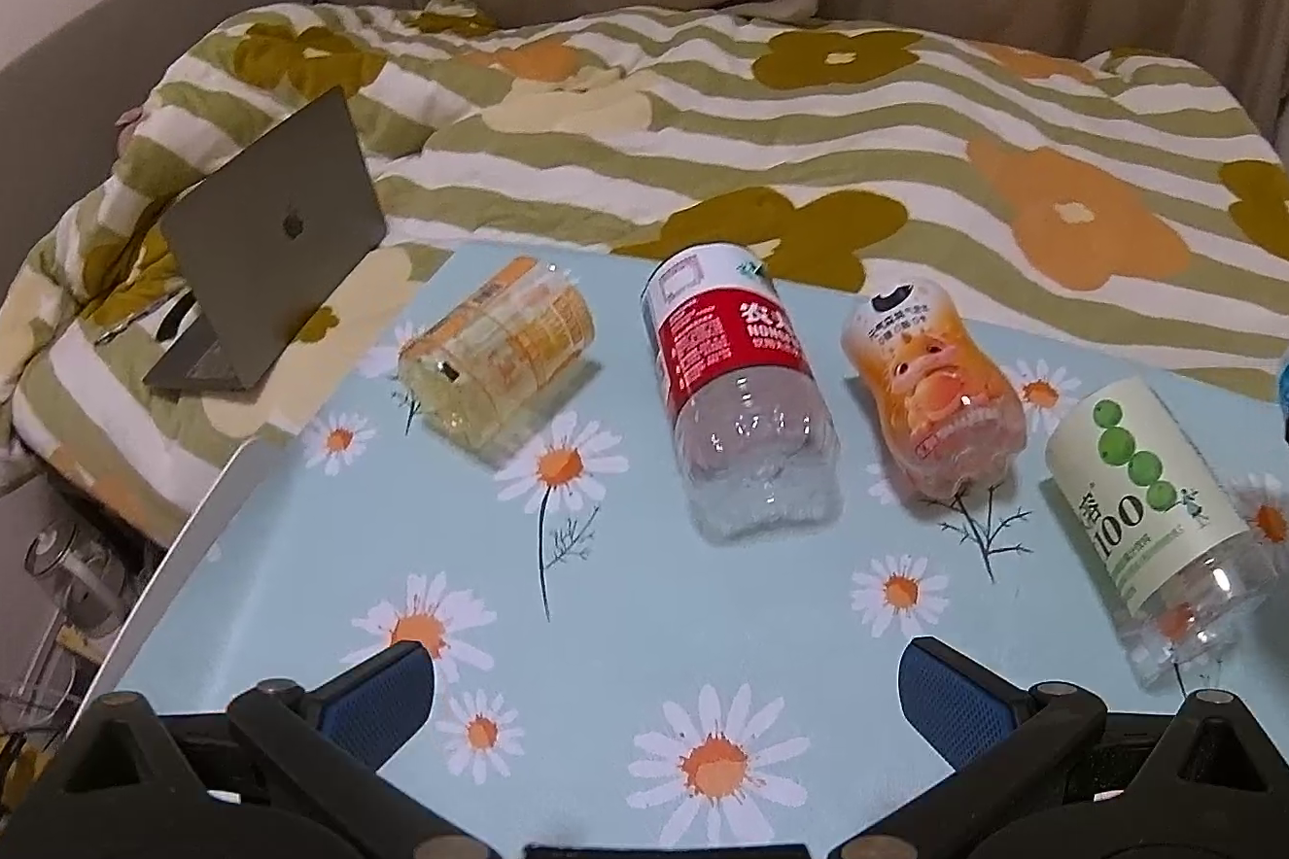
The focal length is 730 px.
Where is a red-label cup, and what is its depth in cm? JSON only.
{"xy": [740, 411], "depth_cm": 27.6}
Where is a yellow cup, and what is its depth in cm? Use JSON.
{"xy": [497, 362], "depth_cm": 30.7}
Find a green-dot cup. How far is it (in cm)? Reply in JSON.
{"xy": [1158, 508], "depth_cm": 22.4}
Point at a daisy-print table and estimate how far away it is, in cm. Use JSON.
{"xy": [604, 615], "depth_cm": 28.5}
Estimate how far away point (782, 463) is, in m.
0.294
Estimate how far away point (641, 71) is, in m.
0.977
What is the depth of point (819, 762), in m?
0.242
